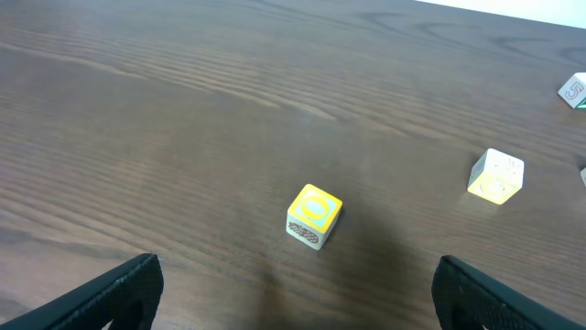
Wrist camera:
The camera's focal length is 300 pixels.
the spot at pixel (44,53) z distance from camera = 35.2 cm
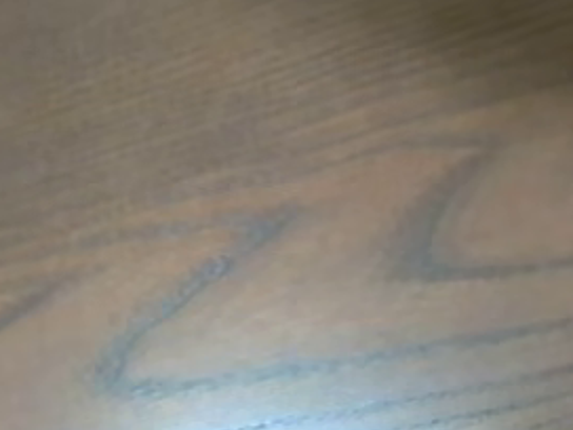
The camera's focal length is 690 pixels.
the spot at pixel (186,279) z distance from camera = 29.4 cm
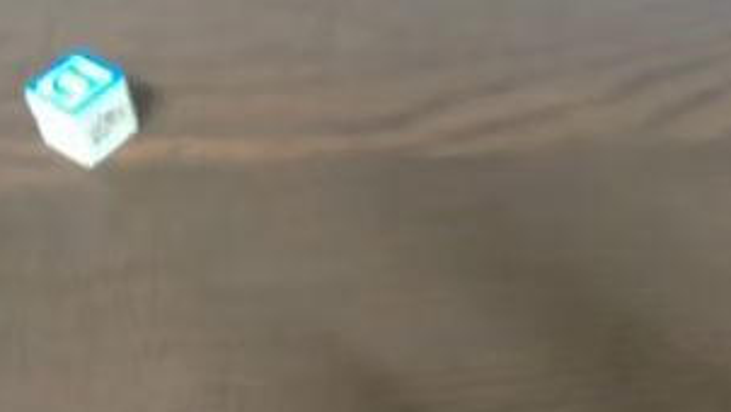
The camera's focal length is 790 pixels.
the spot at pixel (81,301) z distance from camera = 28.5 cm
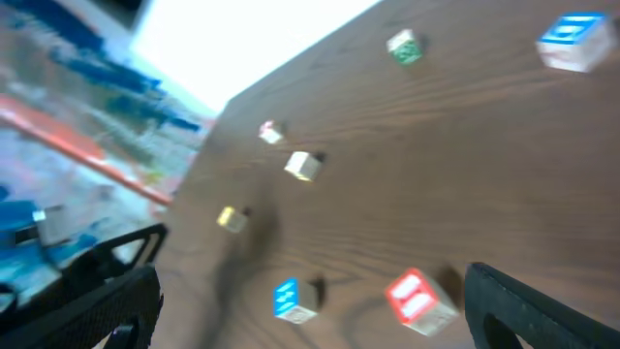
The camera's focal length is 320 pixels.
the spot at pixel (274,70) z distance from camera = 86.4 cm
